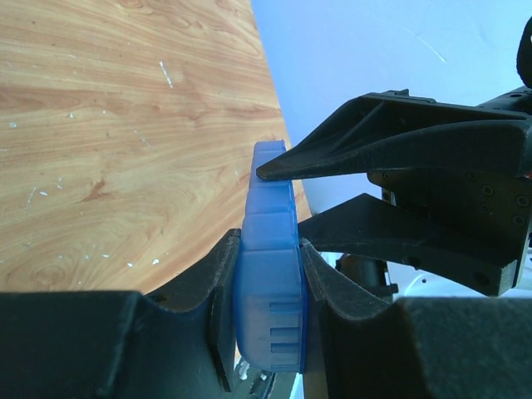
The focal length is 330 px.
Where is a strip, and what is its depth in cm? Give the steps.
Location: (270, 275)
Edge pixels: (238, 256), (300, 256)
Apparent span = 300 - 238 = 62 px
Real span ~ 2.1 cm
Distance from the camera = focal length * real span / apparent span = 330 * 2.1 / 62 = 11.2 cm
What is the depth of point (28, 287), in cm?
16.7
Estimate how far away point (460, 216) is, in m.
0.168
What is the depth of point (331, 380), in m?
0.065
